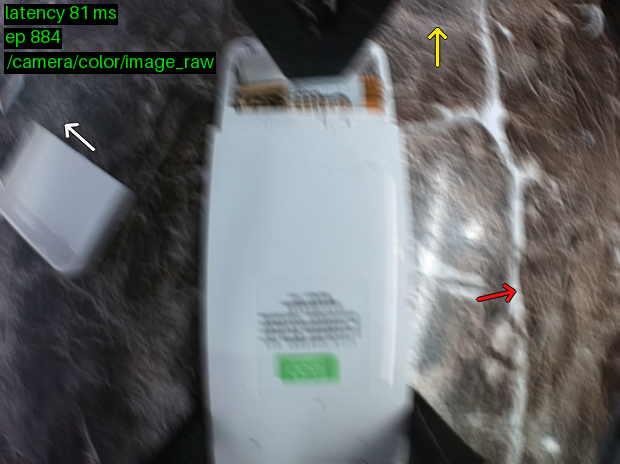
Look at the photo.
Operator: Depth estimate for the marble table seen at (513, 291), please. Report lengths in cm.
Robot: Estimated at 10.5 centimetres.
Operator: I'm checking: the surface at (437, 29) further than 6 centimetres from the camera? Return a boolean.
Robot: true
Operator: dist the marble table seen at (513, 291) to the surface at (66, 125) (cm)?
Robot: It's about 18.5 centimetres.
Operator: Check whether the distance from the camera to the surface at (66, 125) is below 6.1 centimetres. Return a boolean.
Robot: false
